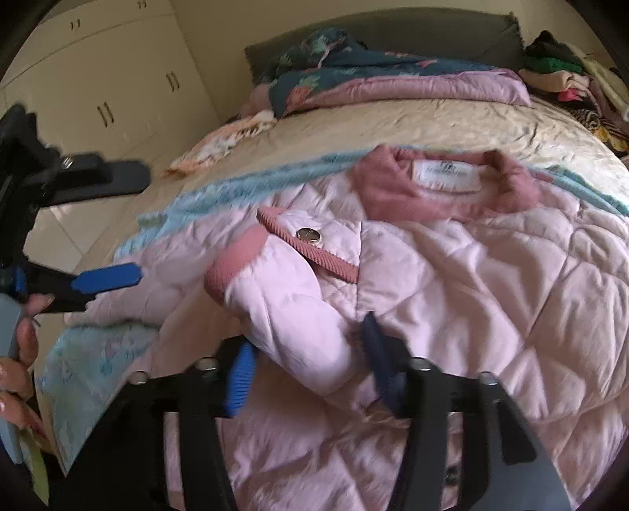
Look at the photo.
When you look at this picture and think about how far things are from the camera, which would you say is nearer, the pink quilted jacket at 491,299 or the spot at 455,167? pink quilted jacket at 491,299
how far is the spot at 227,170 from the pink quilted jacket at 491,299 in real life
Answer in centimetres. Just the number. 67.5
whats closer to the camera the spot at 488,91 or the spot at 465,294 spot at 465,294
Distance of the spot at 227,170 from the lens, in centimetres? Just the number. 62.0
The spot at 391,423 nearer to the lens than the spot at 208,382? Reply YES or NO. NO
How far away does the spot at 318,166 sit from the point where this was shot, in centimetres? Just the number. 37.4
